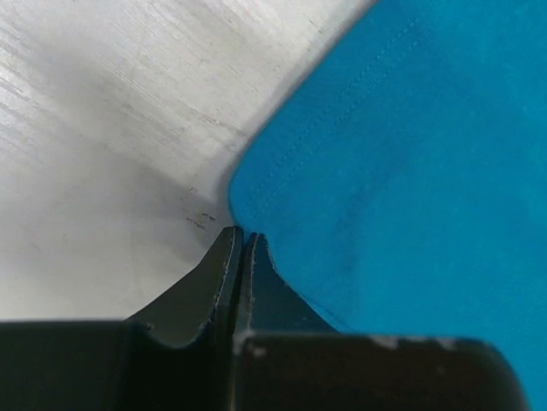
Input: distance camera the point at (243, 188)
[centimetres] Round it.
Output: 16 centimetres
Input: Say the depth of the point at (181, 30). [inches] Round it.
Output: 5 inches
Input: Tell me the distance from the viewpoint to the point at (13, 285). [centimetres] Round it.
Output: 14 centimetres
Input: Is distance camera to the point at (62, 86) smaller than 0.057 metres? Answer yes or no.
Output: No
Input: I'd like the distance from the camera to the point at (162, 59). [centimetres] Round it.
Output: 13 centimetres
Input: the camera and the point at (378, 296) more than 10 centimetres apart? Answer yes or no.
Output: Yes
